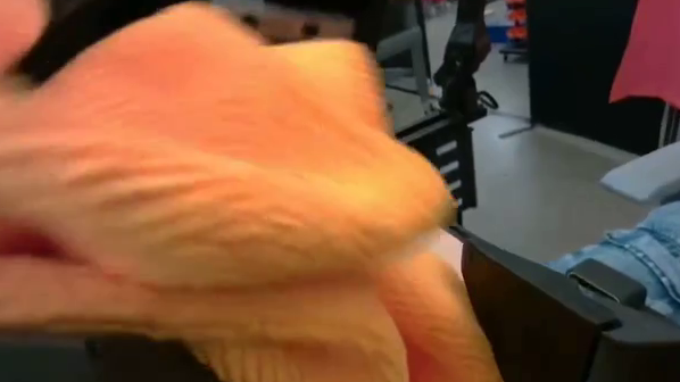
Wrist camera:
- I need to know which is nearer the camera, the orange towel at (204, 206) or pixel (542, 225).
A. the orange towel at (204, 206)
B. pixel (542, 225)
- A
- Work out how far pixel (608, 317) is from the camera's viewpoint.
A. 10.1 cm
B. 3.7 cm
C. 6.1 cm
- C
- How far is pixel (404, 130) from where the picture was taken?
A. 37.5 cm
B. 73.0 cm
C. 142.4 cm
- B
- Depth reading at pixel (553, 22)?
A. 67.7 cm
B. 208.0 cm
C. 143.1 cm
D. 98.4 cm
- B
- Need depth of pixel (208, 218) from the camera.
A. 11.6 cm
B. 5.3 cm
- B
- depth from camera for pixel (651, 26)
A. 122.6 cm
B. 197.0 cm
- A
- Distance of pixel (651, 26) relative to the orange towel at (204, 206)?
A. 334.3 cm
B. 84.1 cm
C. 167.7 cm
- C
